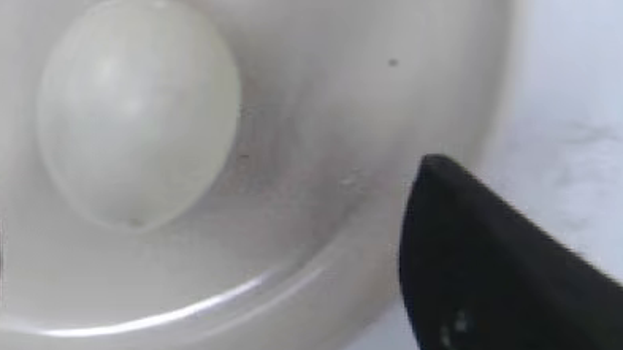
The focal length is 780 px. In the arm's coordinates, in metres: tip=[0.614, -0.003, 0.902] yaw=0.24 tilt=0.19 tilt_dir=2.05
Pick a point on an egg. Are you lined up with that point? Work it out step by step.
Egg: pixel (140, 110)
Where the gripper would land: (216, 68)
Gap right in the picture ≈ -0.022 m
Gap up in the picture ≈ -0.013 m
Picture right, in the arm's axes = (cos(yaw), sin(yaw)) = (cos(0.24), sin(0.24)) = (0.971, 0.238)
Picture up, in the arm's axes = (-sin(yaw), cos(yaw)) = (-0.238, 0.971)
Move = gap right × picture right + gap up × picture up = -0.022 × (0.971, 0.238) + (-0.013) × (-0.238, 0.971) = (-0.018, -0.018) m
Target = tip + move = (0.614, -0.003) + (-0.018, -0.018) = (0.596, -0.021) m
Length of the move = √((-0.018)² + (-0.018)²) = 0.025 m
Lined up (within 0.02 m)? 0.025 ≥ 0.02, so no
